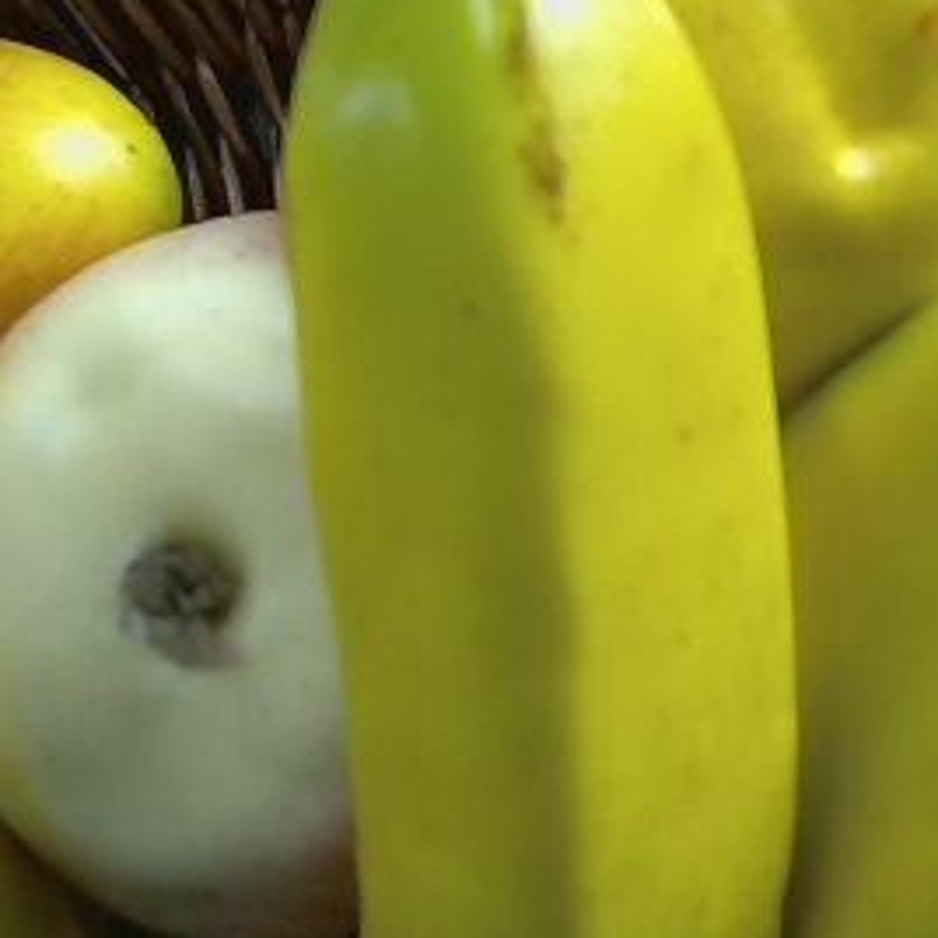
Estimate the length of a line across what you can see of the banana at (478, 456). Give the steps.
Actual size ≈ 3.4 cm
Endpoints: (313, 471), (774, 430)
Apparent size = √((774 − 313)² + (471 − 430)²) = 463 px
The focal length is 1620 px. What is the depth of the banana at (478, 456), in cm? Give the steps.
Distance = focal length × actual size / apparent size = 1620 × 3.4 / 463 = 11.9 cm
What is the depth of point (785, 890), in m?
0.14
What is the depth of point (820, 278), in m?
0.15
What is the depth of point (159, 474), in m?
0.15
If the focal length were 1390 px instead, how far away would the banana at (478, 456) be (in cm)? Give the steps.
Distance = focal length × actual size / apparent size = 1390 × 3.4 / 463 = 10.2 cm
